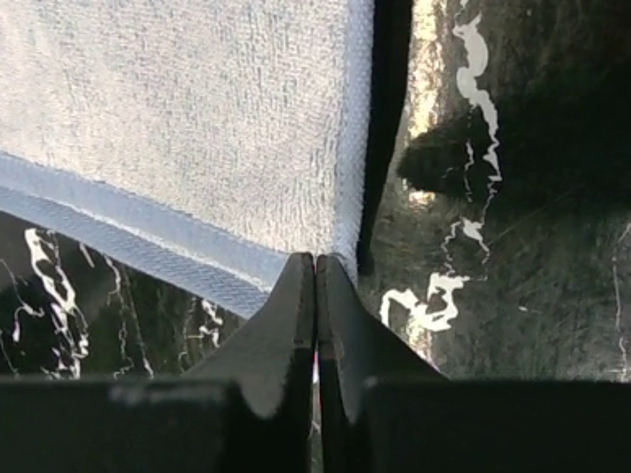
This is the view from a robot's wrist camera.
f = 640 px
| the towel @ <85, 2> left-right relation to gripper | Left. |
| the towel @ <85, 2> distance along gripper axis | 7.7 cm. |
